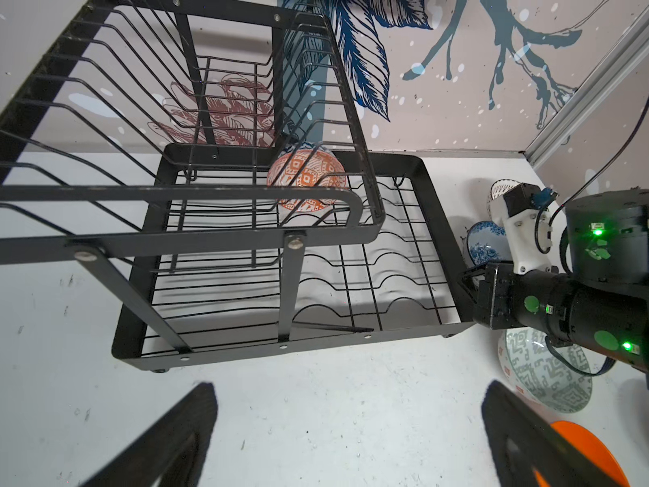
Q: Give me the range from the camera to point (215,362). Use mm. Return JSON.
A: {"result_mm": 327}
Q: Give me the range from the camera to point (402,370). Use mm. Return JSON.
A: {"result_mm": 359}
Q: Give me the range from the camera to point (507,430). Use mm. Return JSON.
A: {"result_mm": 77}
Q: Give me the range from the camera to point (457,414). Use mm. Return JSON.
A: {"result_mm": 340}
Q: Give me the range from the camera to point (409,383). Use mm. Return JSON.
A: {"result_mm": 353}
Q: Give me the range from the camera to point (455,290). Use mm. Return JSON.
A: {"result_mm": 386}
